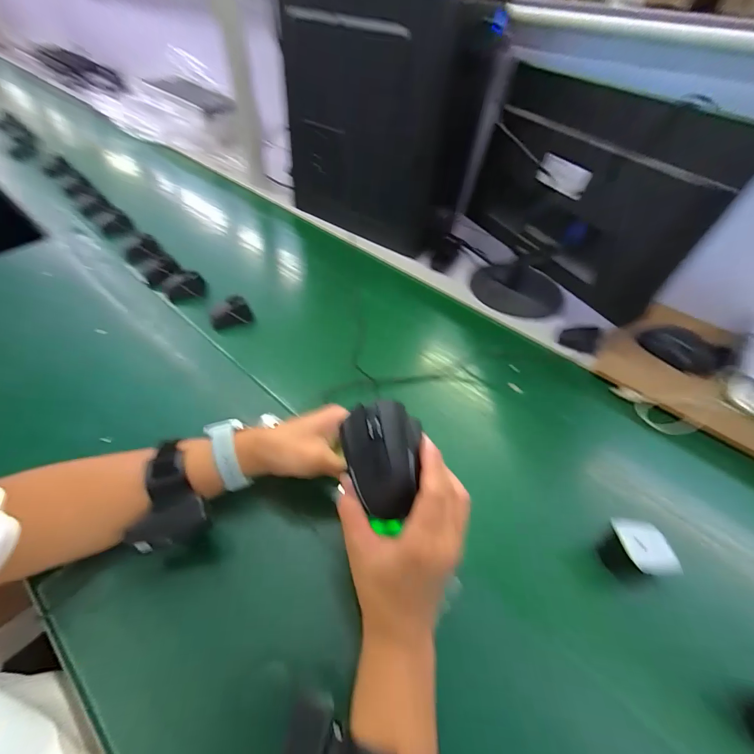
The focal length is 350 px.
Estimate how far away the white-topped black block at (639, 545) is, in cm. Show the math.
Edge pixels: (596, 550), (674, 550)
Real size ≈ 8.3 cm
Apparent size = 674 − 596 = 78 px
Depth = focal length × real size ÷ apparent size = 350 × 8.3 ÷ 78 = 37.2 cm
